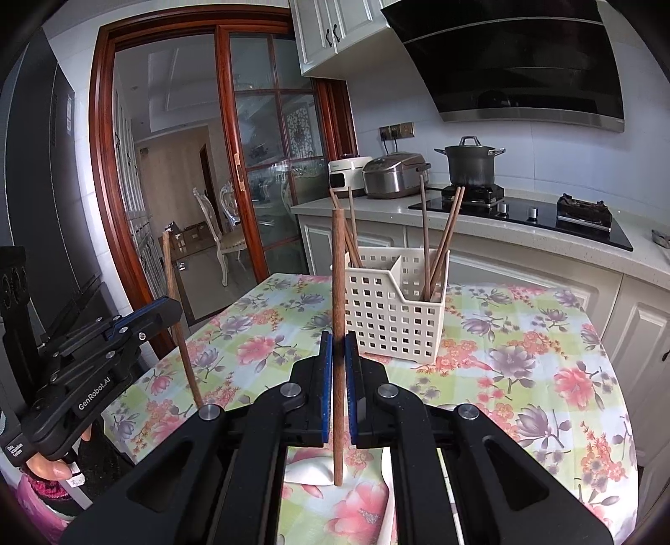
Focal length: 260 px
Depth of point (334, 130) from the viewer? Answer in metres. 1.601 metres
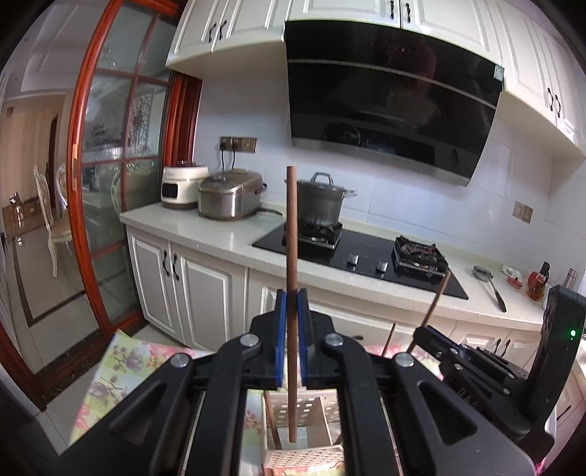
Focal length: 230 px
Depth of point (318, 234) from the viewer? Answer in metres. 0.867 metres
